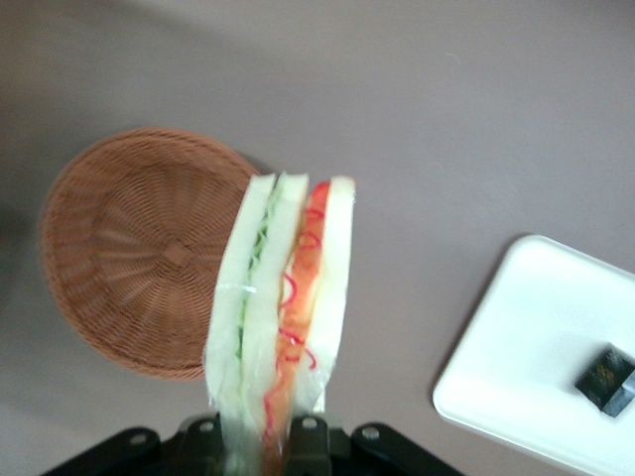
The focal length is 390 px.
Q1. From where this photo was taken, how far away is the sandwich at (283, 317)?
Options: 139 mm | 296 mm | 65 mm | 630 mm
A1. 139 mm

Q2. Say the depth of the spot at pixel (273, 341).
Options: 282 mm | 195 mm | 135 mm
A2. 135 mm

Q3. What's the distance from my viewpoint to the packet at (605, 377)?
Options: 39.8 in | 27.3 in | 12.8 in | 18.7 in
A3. 18.7 in

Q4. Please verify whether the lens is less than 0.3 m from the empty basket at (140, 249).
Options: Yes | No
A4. No

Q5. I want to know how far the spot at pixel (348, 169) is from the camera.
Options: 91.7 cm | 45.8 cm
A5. 45.8 cm

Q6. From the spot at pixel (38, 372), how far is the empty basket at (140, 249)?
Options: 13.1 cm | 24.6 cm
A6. 24.6 cm

